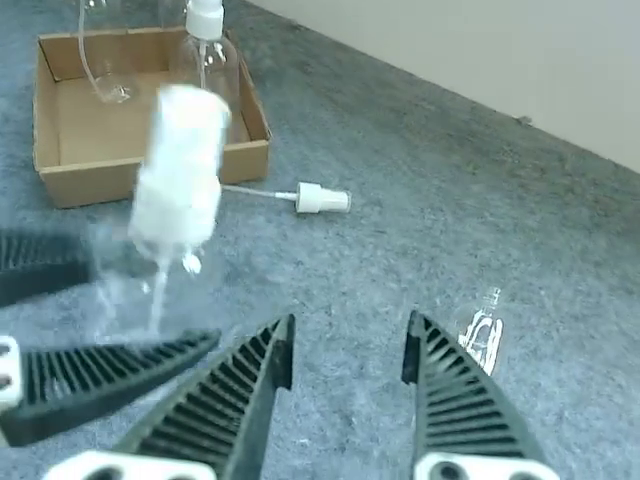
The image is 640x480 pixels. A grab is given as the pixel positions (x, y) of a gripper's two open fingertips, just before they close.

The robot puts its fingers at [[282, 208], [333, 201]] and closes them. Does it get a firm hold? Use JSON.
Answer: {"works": false, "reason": "finger_hits_object"}

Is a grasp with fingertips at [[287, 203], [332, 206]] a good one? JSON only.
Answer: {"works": false, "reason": "too_narrow"}

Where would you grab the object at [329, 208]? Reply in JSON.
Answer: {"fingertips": [[256, 209], [365, 200]]}

